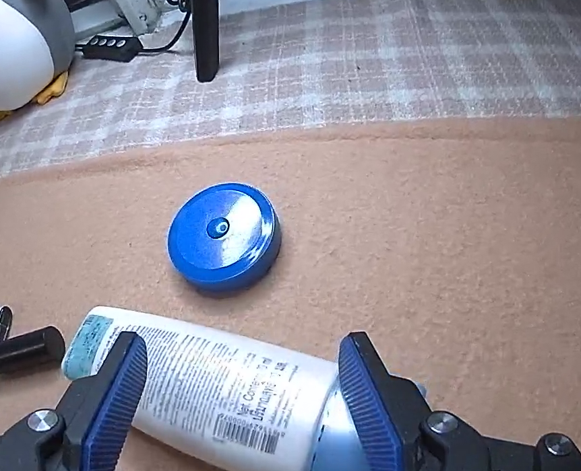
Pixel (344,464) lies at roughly 4.2 inches from the camera.
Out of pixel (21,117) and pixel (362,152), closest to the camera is pixel (362,152).
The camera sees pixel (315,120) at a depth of 8.6 inches.
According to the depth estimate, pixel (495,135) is 7.4 inches from the camera.
